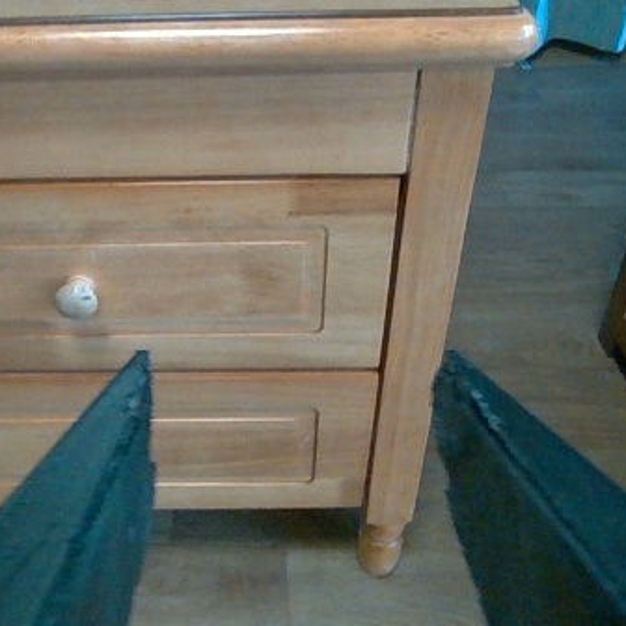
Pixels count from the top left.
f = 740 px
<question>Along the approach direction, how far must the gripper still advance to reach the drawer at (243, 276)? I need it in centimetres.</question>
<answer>Approx. 28.4 cm</answer>
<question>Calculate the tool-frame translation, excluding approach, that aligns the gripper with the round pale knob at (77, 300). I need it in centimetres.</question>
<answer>9.2 cm to the left; 19.4 cm down</answer>
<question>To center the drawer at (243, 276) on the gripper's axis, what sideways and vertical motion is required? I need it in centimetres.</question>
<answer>0.4 cm to the right; 18.9 cm down</answer>
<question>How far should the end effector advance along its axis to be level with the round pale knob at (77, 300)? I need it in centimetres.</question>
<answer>Approx. 26.6 cm</answer>
